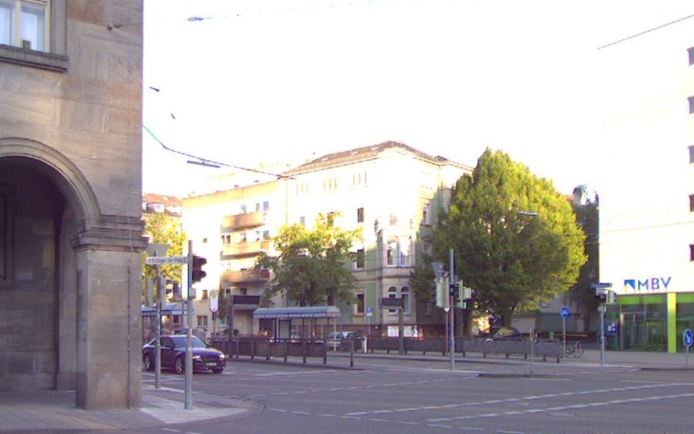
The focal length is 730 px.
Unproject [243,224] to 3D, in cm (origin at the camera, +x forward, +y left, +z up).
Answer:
(7540, 1065, -61)

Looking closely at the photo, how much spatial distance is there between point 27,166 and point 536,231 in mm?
49789

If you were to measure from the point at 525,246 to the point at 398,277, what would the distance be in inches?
405

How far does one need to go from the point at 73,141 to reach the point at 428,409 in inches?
348

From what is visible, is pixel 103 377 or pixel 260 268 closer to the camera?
pixel 103 377

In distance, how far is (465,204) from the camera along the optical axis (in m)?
59.9

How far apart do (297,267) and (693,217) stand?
2913cm

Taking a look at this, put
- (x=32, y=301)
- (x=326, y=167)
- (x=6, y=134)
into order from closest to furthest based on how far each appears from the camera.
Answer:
(x=6, y=134), (x=32, y=301), (x=326, y=167)

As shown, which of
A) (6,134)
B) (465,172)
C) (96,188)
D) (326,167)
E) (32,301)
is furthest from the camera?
(326,167)

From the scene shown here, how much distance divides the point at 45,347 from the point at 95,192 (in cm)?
464

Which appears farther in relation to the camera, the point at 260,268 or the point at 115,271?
the point at 260,268

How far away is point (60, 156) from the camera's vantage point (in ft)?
45.7

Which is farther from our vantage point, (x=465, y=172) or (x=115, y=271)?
(x=465, y=172)

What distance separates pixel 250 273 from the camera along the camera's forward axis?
2845 inches

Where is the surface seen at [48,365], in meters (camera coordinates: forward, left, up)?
(16.59, 7.15, -3.36)

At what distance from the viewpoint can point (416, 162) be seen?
68.4 m

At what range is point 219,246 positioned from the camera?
77554 mm

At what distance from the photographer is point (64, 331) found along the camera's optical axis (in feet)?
55.2

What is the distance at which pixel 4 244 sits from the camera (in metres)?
16.2

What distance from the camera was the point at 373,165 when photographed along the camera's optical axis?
66802mm

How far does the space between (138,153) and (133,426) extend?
5.80m

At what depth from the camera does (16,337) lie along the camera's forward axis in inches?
637

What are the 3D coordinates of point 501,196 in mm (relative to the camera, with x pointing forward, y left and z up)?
(59724, -11458, 1318)
